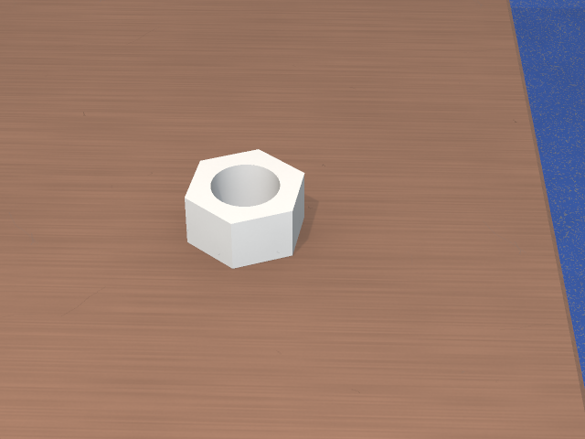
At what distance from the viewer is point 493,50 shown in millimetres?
584

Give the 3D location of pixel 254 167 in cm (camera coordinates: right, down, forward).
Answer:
(-1.4, -1.9, 48.5)

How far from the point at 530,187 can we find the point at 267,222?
0.109 metres

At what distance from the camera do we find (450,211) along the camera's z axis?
496 millimetres

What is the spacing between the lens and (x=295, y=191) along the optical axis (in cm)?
47.2

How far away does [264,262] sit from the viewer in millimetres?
474

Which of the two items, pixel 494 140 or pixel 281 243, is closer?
pixel 281 243

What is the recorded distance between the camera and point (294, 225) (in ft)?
1.550

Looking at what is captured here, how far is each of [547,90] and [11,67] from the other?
59.76 inches

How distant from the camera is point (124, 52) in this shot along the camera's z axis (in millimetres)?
583

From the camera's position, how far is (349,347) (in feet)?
1.443

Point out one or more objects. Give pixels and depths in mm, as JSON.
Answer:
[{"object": "nut", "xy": [245, 225], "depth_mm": 460}]

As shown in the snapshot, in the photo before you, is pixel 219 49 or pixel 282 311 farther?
pixel 219 49

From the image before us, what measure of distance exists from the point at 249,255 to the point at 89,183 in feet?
0.258

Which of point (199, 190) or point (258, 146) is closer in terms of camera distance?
point (199, 190)

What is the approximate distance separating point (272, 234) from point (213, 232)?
21mm

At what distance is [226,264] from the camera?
1.548 feet

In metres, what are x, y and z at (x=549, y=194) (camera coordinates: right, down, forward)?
(0.345, -0.034, 1.803)
